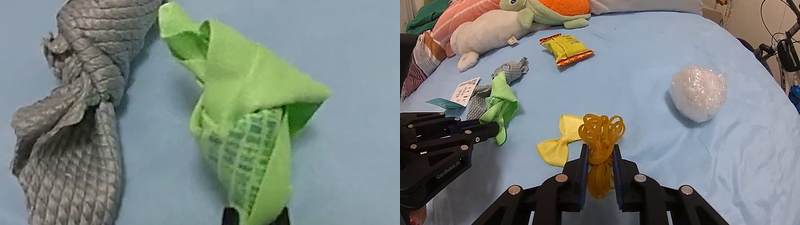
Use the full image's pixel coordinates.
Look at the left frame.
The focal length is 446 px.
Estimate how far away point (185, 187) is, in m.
0.147
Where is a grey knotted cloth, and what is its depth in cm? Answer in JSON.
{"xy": [85, 105], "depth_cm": 14.2}
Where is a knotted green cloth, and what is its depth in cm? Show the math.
Location: (245, 105)
Opposite edges: (198, 144), (327, 88)
Size in the image = √((327 - 198)² + (144 - 88)²) = 141 px
Physical size ≈ 4.0 cm
Depth = focal length · physical size / size in the image = 446 · 4.0 / 141 = 12.7 cm
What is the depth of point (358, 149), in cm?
15.3
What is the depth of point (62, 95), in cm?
14.0
